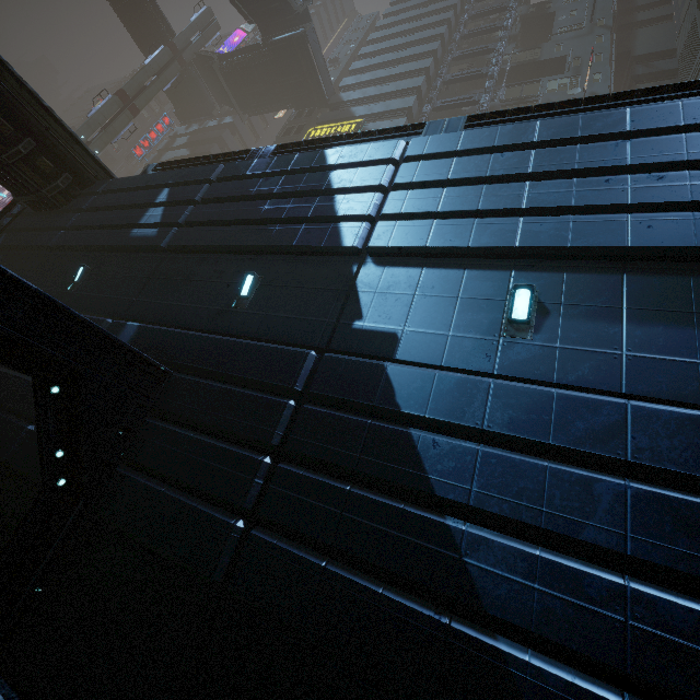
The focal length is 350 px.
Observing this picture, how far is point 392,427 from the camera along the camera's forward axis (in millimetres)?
4906

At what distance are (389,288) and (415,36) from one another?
4104cm

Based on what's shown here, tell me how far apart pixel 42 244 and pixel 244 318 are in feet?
34.8

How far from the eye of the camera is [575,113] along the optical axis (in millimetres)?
7754

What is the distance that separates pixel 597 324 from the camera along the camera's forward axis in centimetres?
491

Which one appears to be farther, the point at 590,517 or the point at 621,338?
the point at 621,338

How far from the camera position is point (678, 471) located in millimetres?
3656

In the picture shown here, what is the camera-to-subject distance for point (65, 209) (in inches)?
533

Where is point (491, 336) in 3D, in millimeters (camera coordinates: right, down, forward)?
(2161, -209, 5340)

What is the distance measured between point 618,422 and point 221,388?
5.85 meters

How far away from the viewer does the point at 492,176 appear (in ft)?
22.4

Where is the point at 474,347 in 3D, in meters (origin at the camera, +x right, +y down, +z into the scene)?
(1.89, -0.04, 5.34)

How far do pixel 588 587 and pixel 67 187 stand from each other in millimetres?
18398

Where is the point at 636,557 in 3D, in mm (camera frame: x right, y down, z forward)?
(2804, 2032, 3432)

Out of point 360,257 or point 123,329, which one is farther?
point 123,329

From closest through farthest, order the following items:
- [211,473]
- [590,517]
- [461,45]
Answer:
[590,517] < [211,473] < [461,45]

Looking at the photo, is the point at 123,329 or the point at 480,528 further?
the point at 123,329

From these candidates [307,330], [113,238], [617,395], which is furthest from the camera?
[113,238]

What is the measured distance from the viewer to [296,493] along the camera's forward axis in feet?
15.9

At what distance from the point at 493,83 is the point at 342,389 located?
32831 mm

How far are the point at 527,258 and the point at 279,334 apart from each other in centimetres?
460

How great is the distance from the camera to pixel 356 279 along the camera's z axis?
7070 mm

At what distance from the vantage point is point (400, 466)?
15.0 ft
